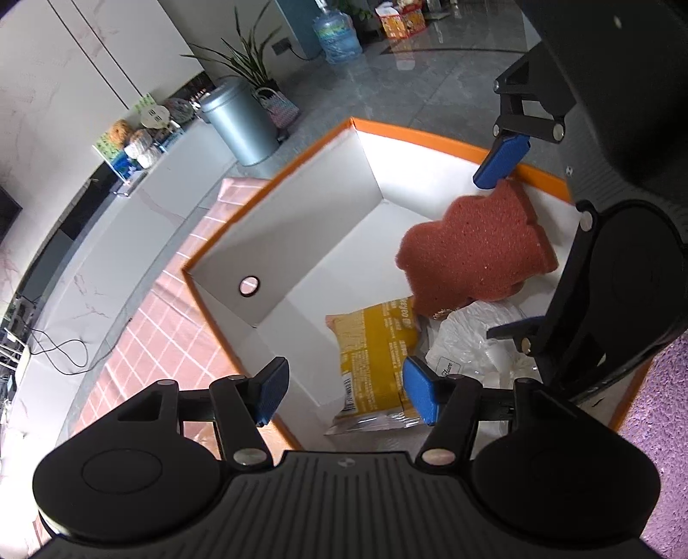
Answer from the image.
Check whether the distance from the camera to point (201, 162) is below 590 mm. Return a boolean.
false
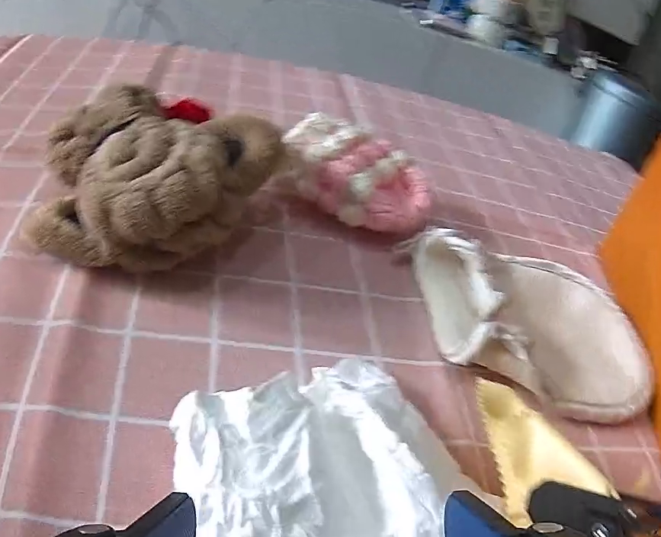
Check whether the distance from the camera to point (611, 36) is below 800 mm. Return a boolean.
false
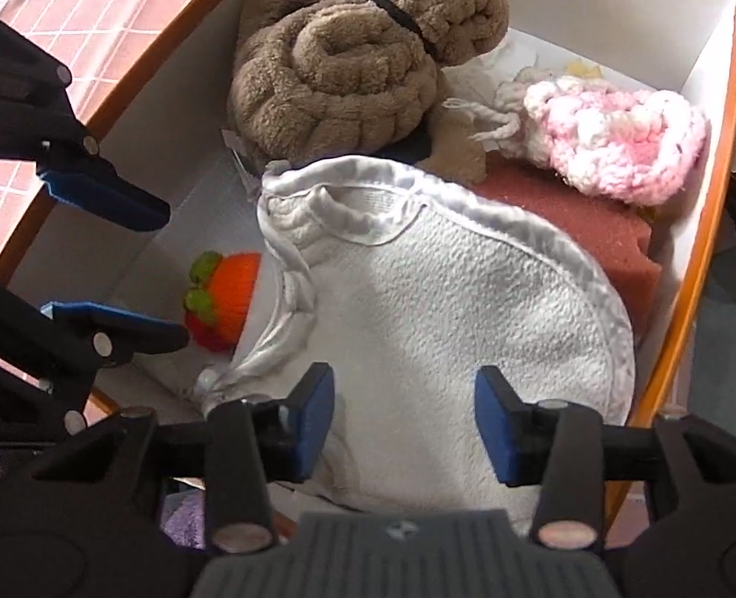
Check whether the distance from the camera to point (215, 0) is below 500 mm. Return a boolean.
true
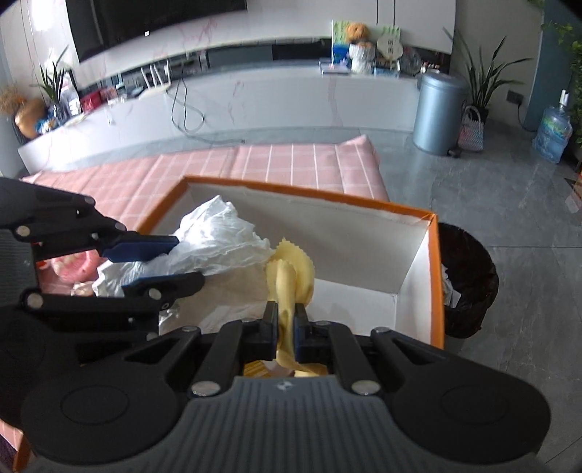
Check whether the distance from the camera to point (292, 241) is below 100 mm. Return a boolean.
false
